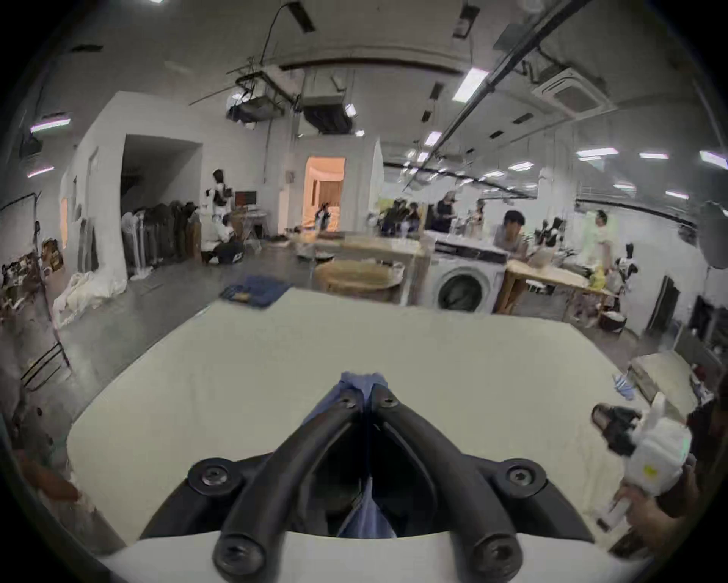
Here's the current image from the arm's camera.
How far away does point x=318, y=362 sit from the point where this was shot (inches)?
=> ~22.9 in.
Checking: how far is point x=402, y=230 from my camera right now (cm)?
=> ~270.1 cm.
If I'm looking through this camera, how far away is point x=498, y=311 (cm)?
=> ~151.7 cm.
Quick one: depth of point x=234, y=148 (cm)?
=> ~382.1 cm.
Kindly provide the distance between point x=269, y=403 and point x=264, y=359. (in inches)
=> ~6.3 in.
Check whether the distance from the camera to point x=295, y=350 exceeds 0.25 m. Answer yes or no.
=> Yes.
